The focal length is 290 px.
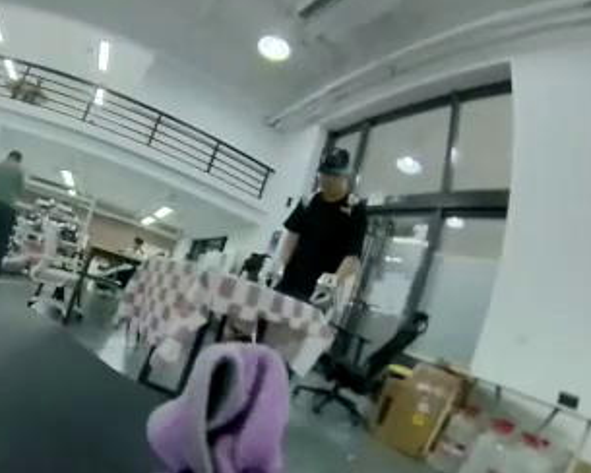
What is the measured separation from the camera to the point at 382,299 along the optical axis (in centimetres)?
404.8

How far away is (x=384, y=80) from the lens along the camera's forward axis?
4908 mm

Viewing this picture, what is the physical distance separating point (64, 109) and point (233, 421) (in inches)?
249.76

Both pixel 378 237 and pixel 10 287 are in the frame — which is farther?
pixel 378 237

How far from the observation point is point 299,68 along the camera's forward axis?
5862mm

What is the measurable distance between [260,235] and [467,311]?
409.1 centimetres

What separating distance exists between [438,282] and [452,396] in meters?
1.688

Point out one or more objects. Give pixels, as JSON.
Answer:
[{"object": "cloth", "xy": [229, 441]}]

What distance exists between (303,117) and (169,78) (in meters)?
2.750

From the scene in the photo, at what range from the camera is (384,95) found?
193.34 inches

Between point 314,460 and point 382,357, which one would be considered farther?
point 382,357

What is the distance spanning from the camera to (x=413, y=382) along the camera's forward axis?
244.4 centimetres

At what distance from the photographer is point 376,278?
4.274m

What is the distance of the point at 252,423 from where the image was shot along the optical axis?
0.302ft

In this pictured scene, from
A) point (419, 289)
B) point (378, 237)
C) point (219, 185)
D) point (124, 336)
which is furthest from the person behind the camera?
point (219, 185)

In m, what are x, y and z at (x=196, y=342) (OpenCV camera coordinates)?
(-0.421, 0.453, 1.163)

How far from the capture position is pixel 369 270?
439.2 centimetres

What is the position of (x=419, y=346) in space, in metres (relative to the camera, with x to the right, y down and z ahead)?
(1.532, 1.212, 3.369)
